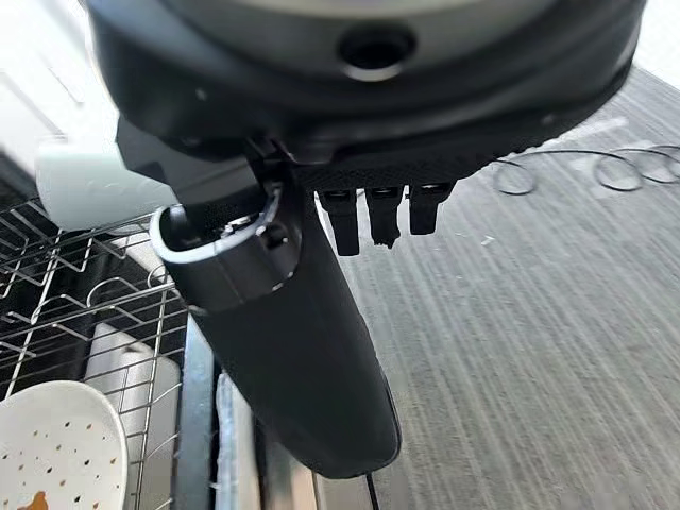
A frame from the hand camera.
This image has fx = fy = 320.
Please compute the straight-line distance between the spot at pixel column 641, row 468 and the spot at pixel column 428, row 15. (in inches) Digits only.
29.0
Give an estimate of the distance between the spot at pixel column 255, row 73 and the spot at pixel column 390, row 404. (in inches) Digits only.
4.1
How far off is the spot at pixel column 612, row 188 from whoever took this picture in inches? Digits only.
31.8
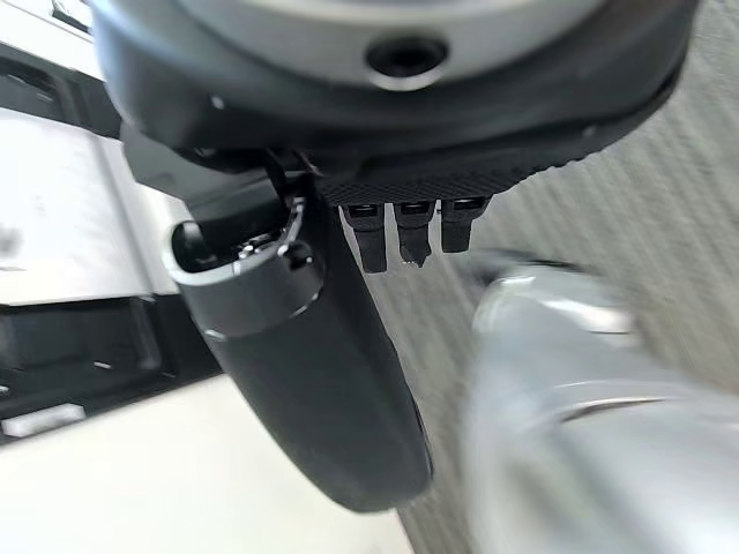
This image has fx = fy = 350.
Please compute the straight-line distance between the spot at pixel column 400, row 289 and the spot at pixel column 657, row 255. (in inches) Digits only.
16.5
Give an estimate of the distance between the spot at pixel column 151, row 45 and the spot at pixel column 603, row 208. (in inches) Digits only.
25.8
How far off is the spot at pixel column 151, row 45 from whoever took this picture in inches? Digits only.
1.6
